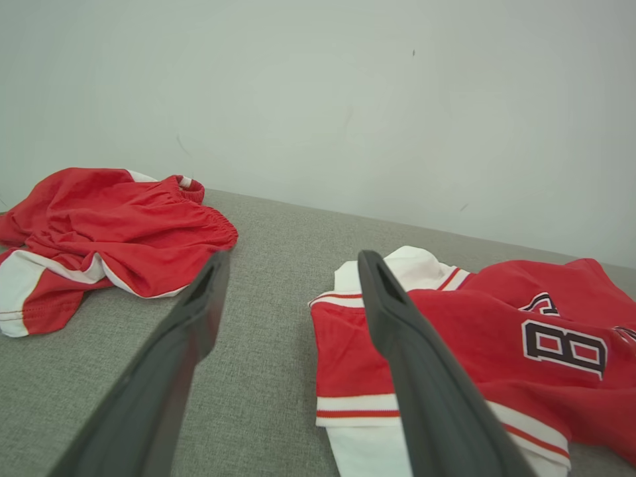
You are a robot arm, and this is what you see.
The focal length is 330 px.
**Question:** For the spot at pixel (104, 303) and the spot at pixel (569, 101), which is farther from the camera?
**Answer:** the spot at pixel (569, 101)

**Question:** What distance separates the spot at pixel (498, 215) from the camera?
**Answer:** 64.1 cm

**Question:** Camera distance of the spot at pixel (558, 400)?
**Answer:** 19.2 cm

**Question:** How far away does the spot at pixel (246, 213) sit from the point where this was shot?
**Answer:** 39.6 cm

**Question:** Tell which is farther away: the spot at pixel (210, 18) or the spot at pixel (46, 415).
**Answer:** the spot at pixel (210, 18)

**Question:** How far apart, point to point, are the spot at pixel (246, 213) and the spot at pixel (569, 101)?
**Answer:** 56.7 cm

